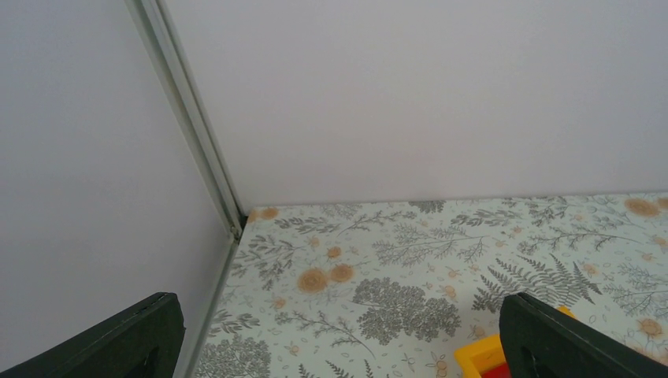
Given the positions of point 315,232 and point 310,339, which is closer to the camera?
point 310,339

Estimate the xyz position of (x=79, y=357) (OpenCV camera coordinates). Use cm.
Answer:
(-4.7, 3.1, 6.2)

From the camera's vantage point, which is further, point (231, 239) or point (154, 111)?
point (231, 239)

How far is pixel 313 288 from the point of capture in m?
0.451

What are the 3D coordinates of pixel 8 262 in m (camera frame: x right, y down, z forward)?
(-0.224, 0.051, 0.232)

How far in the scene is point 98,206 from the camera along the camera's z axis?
12.26 inches

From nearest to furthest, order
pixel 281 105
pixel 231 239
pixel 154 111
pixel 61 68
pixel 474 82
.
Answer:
pixel 61 68 → pixel 154 111 → pixel 474 82 → pixel 281 105 → pixel 231 239

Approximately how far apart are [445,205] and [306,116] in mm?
260

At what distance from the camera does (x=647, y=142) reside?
1.552ft

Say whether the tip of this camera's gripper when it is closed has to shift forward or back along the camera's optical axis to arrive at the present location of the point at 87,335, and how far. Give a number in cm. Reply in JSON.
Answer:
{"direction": "back", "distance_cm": 2.6}

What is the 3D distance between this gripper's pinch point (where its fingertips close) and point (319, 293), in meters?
0.365

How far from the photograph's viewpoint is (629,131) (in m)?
0.464

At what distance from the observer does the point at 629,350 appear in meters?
0.059

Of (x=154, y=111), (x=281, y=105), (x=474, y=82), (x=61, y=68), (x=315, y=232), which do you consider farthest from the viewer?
(x=315, y=232)

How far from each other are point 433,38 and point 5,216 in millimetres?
430

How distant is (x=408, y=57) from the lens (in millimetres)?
418

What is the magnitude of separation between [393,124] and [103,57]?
344mm

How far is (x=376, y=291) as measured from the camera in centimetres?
43.9

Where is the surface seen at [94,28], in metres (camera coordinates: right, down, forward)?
(-0.226, -0.149, 0.316)

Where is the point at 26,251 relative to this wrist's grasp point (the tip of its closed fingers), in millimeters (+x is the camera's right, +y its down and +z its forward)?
(-225, 12, 149)

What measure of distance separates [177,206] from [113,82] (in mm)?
165

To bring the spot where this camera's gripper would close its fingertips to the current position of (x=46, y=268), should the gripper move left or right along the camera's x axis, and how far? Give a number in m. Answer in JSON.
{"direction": "left", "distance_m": 0.223}

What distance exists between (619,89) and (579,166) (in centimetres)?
12.1

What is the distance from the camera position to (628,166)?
500 millimetres

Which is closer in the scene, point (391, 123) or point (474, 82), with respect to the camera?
point (474, 82)

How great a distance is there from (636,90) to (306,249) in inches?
18.95

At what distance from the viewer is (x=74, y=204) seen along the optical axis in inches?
11.23
